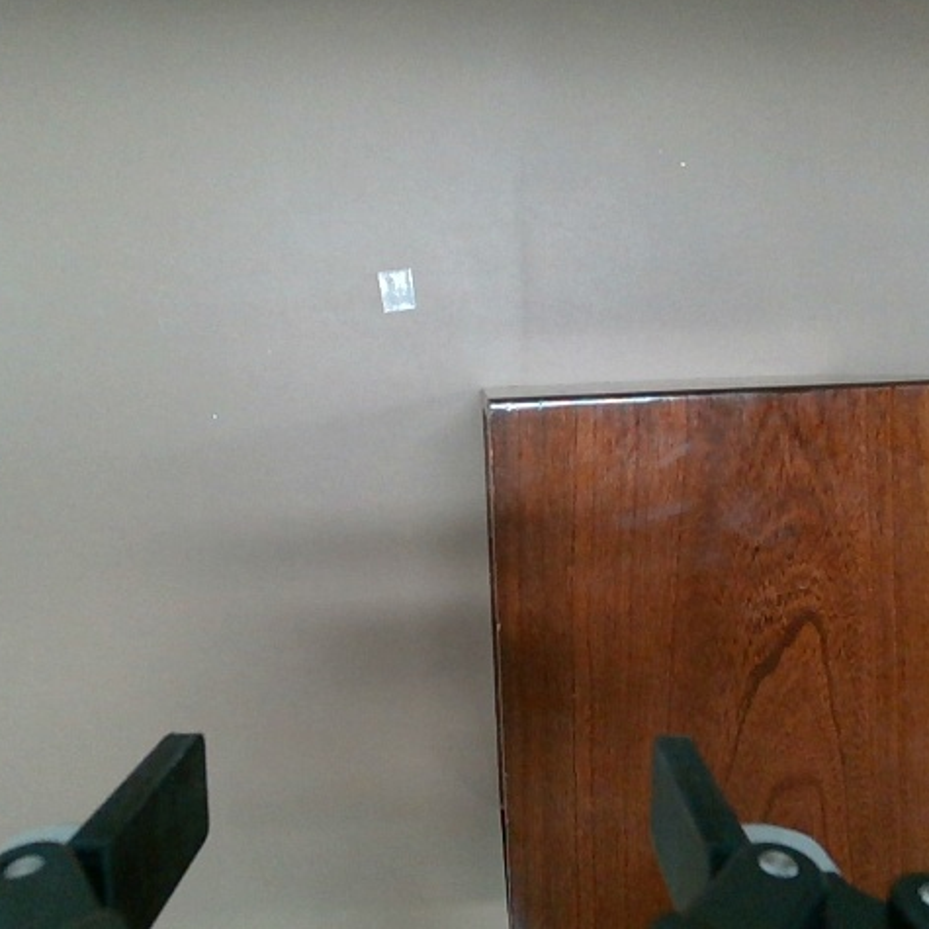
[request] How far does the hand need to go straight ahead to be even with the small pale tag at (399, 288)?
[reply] approx. 41.3 centimeters
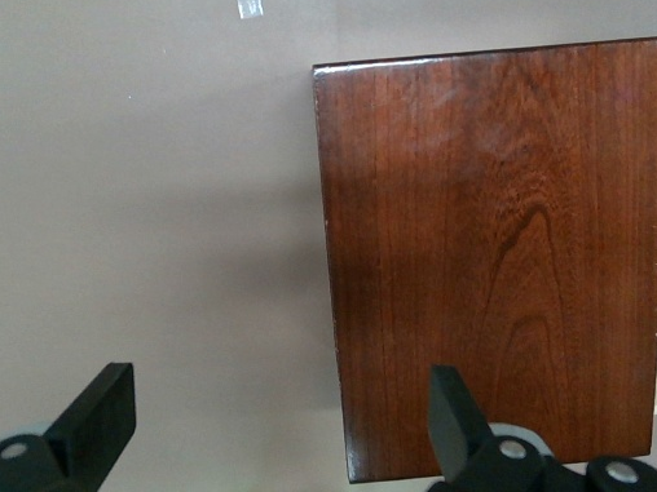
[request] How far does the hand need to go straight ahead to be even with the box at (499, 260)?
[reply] approx. 21.2 centimeters
